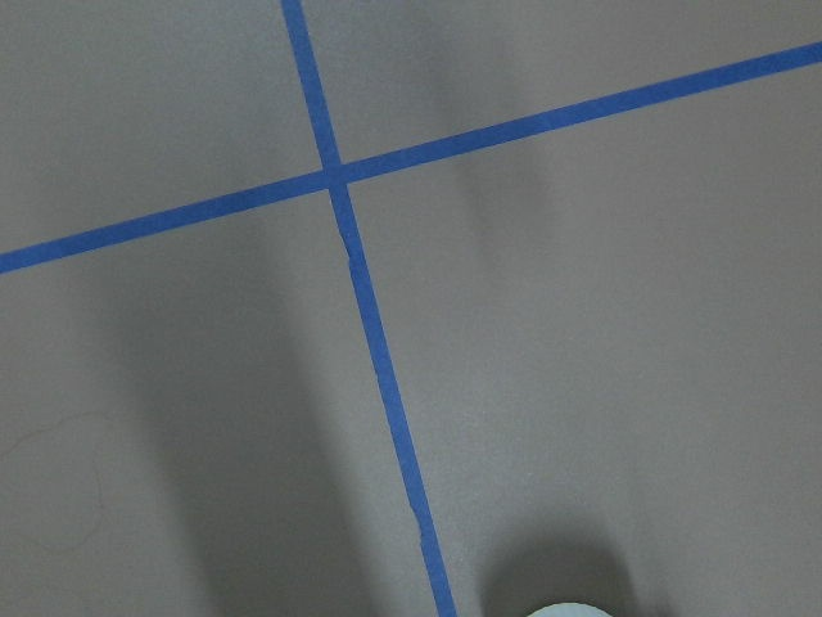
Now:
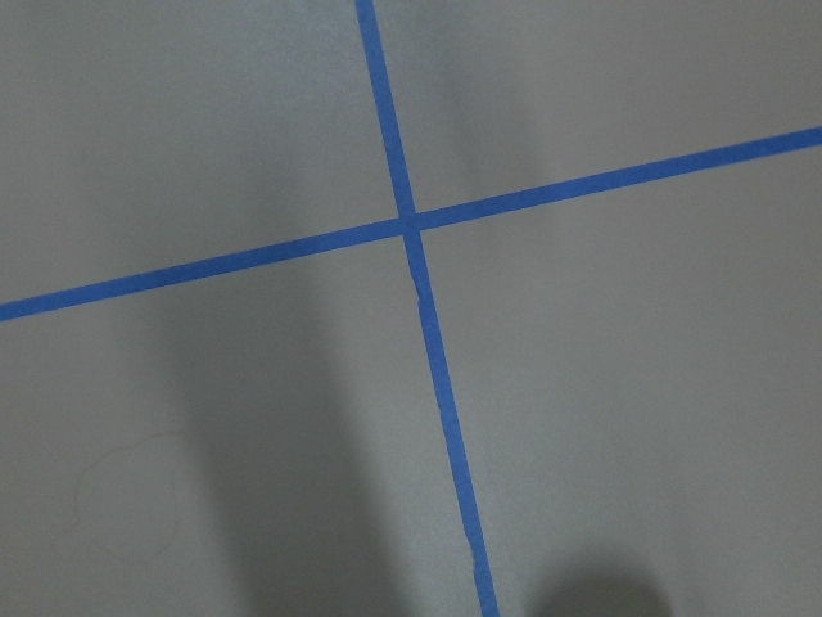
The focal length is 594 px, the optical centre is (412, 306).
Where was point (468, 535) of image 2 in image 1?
[412, 505]
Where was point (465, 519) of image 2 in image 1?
[409, 489]
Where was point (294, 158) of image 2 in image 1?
[207, 108]
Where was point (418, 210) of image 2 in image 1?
[343, 160]
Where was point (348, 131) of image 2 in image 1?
[264, 76]
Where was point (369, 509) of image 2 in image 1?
[307, 482]
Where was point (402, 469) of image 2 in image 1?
[340, 439]
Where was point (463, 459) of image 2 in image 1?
[404, 426]
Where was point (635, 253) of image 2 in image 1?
[580, 199]
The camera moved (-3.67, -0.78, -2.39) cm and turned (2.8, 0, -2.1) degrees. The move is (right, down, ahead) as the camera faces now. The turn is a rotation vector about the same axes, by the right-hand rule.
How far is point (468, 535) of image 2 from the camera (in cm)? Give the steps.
Same point in image 1: (412, 505)
Lens distortion: small
Without the rotation = (412, 505) rotated by (-2.8, 0, 2.1) degrees = (404, 538)
Disparity in x = 404 - 468 = -64 px
Pixels from centre = 404 - 412 = -8 px
Depth = (focal length * move right - pixels from centre * move ahead) / disparity = (594 * (-3.67) - (-8) * (-2.39)) / (-64) = (-2179.98 - 19.12) / (-64) = -2199.1 / (-64) = 34.4 cm
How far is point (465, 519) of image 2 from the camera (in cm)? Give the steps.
Same point in image 1: (409, 489)
Lens distortion: small
Without the rotation = (409, 489) rotated by (-2.8, 0, 2.1) degrees = (402, 521)
Disparity in x = 402 - 465 = -63 px
Pixels from centre = 402 - 412 = -10 px
Depth = (focal length * move right - pixels from centre * move ahead) / disparity = (594 * (-3.67) - (-10) * (-2.39)) / (-63) = (-2179.98 - 23.9) / (-63) = -2203.88 / (-63) = 35.0 cm
